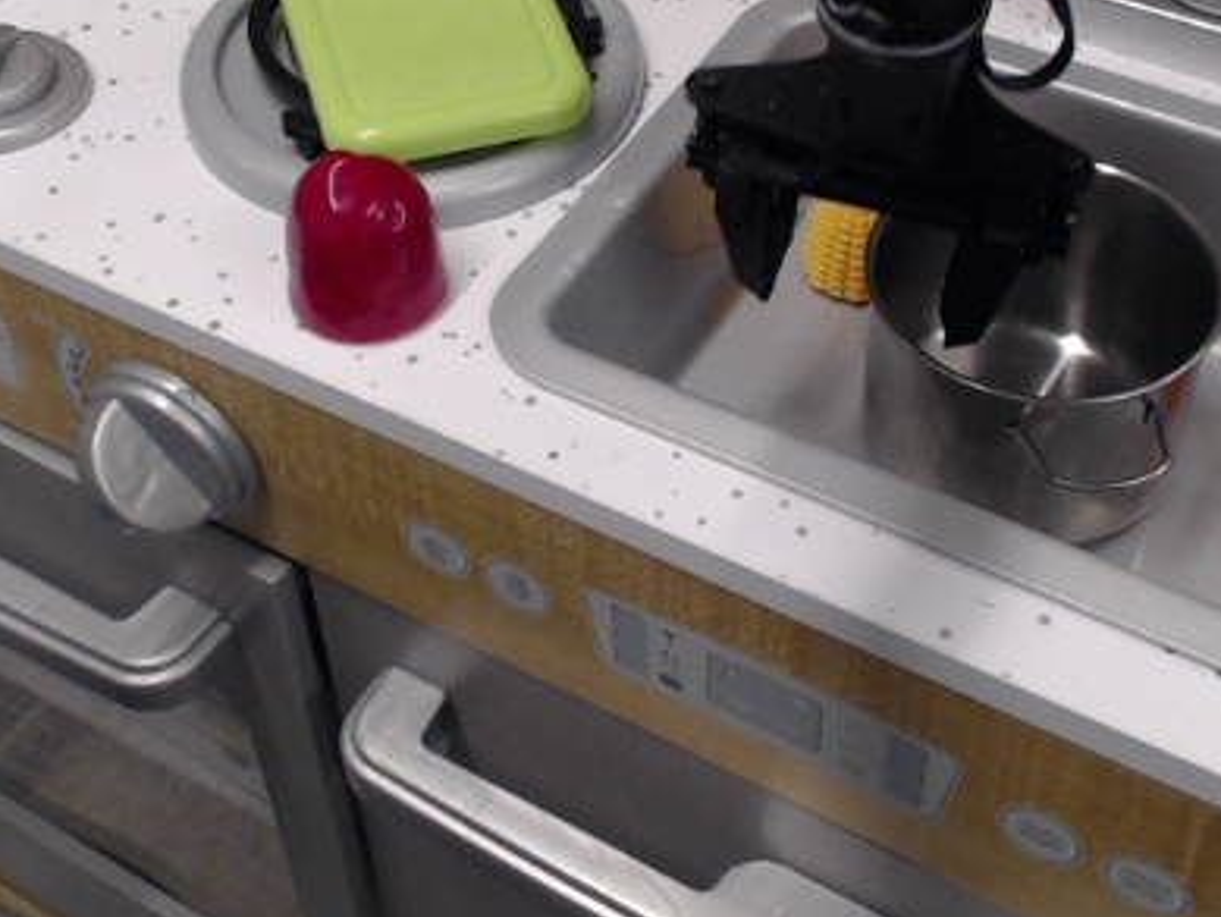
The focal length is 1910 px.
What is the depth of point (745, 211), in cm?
49.9
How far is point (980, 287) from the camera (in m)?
0.49
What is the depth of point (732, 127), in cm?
49.3
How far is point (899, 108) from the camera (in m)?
0.46
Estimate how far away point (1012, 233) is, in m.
0.48
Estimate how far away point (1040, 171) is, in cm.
47.1
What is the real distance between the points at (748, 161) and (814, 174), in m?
0.02
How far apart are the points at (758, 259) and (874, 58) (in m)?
0.09
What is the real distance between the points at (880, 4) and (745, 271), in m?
0.11
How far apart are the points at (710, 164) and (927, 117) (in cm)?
7.0
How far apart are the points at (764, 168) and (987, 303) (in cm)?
6.8
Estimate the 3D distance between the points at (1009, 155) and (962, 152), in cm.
1.2
